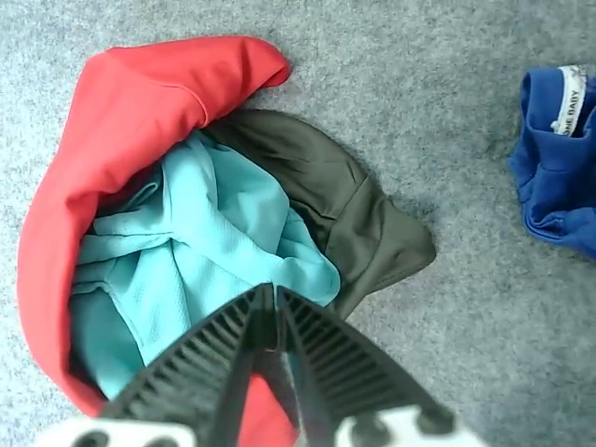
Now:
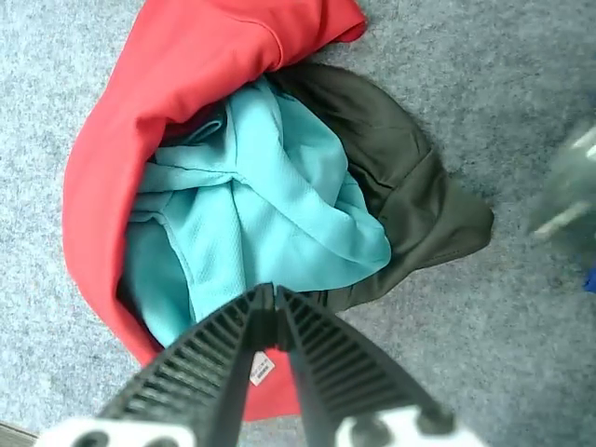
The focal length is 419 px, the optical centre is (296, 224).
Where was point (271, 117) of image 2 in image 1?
[201, 174]
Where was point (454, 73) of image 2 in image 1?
[378, 101]
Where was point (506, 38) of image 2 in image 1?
[420, 64]
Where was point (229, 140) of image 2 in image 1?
[165, 200]
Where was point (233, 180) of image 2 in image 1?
[171, 239]
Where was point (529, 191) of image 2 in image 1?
[465, 203]
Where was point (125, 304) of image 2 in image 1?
[77, 375]
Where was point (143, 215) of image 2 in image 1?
[89, 286]
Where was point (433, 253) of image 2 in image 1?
[381, 277]
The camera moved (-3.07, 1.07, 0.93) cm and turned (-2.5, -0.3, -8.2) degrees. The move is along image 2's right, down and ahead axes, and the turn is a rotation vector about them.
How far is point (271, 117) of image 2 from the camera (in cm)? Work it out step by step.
Match in image 1: (201, 174)
Lens distortion: small
Without the rotation = (201, 174) rotated by (2.5, 0.3, 8.2) degrees = (212, 142)
Parallax in x = 212 − 271 = -59 px
Pixels from centre = 212 − 296 = -84 px
Depth = (focal length × move right − pixels from centre × move ahead) / parallax = (419 × (-3.07) − (-84) × 0.93) / (-59) = (-1286.33 − (-78.12)) / (-59) = -1208.21 / (-59) = 20.5 cm
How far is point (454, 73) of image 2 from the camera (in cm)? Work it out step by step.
Match in image 1: (378, 101)
Lens distortion: small
Without the rotation = (378, 101) rotated by (2.5, 0.3, 8.2) degrees = (400, 94)
Parallax in x = 400 − 454 = -54 px
Pixels from centre = 400 − 296 = 104 px
Depth = (focal length × move right − pixels from centre × move ahead) / parallax = (419 × (-3.07) − 104 × 0.93) / (-54) = (-1286.33 − 96.72) / (-54) = -1383.05 / (-54) = 25.6 cm
